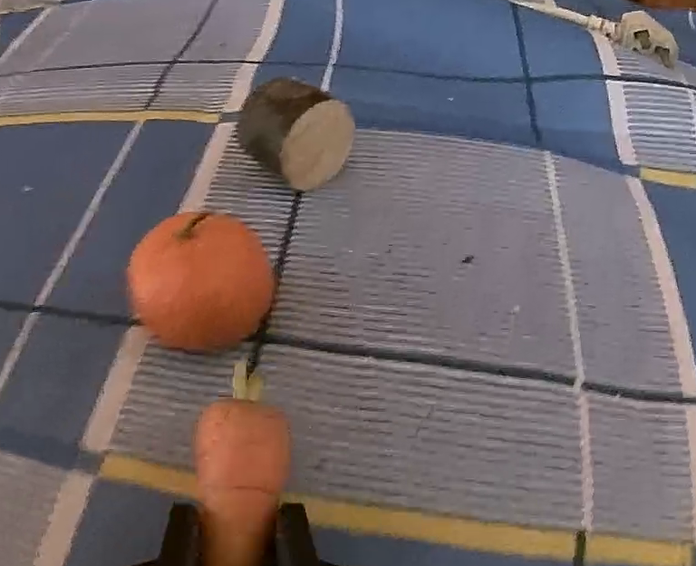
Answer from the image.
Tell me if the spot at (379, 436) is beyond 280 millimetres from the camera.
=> No
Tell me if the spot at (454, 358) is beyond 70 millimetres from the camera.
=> Yes
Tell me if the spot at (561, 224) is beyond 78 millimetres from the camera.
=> Yes
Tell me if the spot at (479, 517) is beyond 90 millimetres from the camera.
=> Yes
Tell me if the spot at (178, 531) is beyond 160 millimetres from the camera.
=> No
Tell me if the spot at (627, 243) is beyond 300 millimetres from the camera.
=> No
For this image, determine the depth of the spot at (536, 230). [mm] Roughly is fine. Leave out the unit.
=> 191
